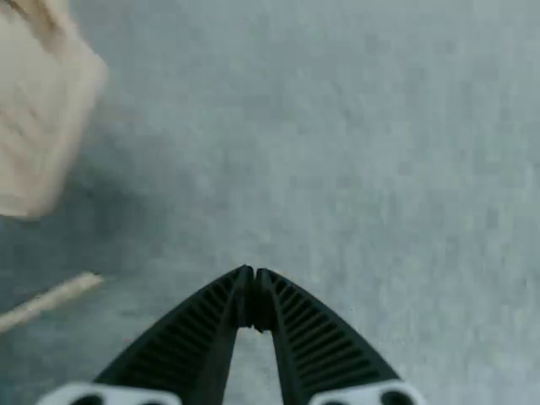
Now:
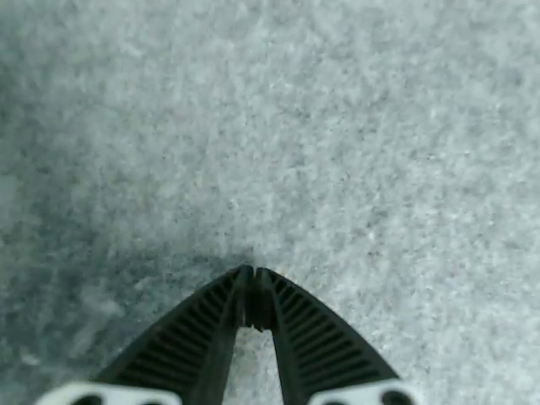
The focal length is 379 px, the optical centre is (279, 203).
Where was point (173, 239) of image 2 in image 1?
hidden
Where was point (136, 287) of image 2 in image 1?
hidden
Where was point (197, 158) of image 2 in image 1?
[306, 256]
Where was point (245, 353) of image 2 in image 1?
hidden
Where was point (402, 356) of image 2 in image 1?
hidden
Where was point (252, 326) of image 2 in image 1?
on the gripper
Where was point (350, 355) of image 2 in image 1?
on the gripper
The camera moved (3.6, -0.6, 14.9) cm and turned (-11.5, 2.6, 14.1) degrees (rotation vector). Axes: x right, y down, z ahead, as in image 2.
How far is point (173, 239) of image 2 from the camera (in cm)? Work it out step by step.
Match in image 1: hidden, so can't triangulate
Estimated depth ≈ 12.3 cm
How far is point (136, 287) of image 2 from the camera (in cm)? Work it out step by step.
Match in image 1: hidden, so can't triangulate
Estimated depth ≈ 12.0 cm
